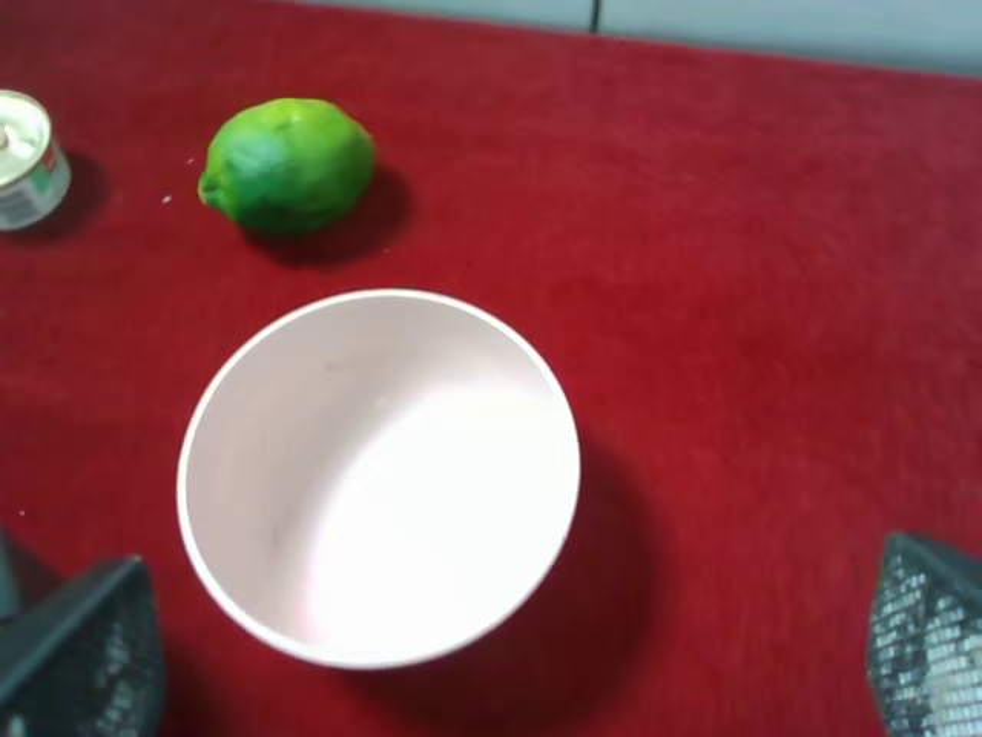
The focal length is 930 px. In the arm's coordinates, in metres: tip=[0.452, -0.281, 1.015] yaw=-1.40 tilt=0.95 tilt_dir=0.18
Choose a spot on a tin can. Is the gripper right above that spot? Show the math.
Tin can: at (28, 140)
Where the gripper would land: below the picture
Error right in the picture ≈ -0.218 m
Error up in the picture ≈ 0.298 m
Picture right, in the arm's axes = (cos(yaw), sin(yaw)) = (cos(-1.40), sin(-1.40)) = (0.170, -0.985)
Picture up, in the arm's axes = (-sin(yaw), cos(yaw)) = (0.985, 0.170)
Move = error right × picture right + error up × picture up = -0.218 × (0.170, -0.985) + 0.298 × (0.985, 0.170) = (0.256, 0.265) m
Target = tip + move = (0.452, -0.281) + (0.256, 0.265) = (0.708, -0.016) m
Length of the move = √(0.256² + 0.265²) = 0.368 m
Lined up (within 0.02 m)? 0.368 ≥ 0.02, so no
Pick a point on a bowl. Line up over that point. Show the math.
Bowl: at (244, 399)
Where the gripper would land: below the picture
Error right in the picture ≈ -0.096 m
Error up in the picture ≈ 0.151 m
Picture right, in the arm's axes = (cos(yaw), sin(yaw)) = (cos(-1.40), sin(-1.40)) = (0.170, -0.985)
Picture up, in the arm's axes = (-sin(yaw), cos(yaw)) = (0.985, 0.170)
Move = error right × picture right + error up × picture up = -0.096 × (0.170, -0.985) + 0.151 × (0.985, 0.170) = (0.132, 0.120) m
Target = tip + move = (0.452, -0.281) + (0.132, 0.120) = (0.584, -0.161) m
Length of the move = √(0.132² + 0.120²) = 0.178 m
Lined up before moving (within 0.02 m)? 0.178 ≥ 0.02, so no
